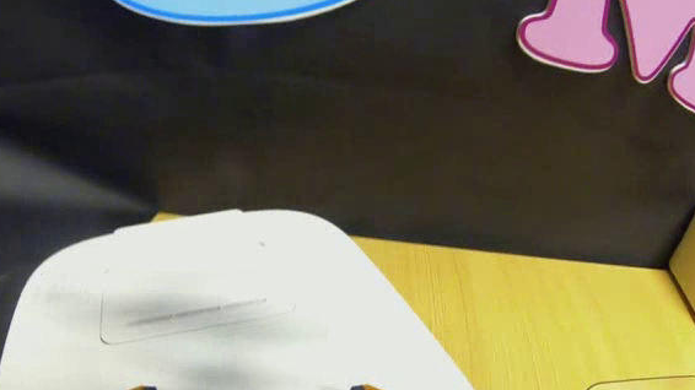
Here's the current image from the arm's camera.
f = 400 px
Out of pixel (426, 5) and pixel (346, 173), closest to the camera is pixel (426, 5).
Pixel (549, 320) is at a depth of 0.47 metres.
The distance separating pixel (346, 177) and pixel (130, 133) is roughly 0.27 metres.
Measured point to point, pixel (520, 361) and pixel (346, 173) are 0.33 metres apart.
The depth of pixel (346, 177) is 0.47 metres.
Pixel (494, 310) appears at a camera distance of 0.48 metres.
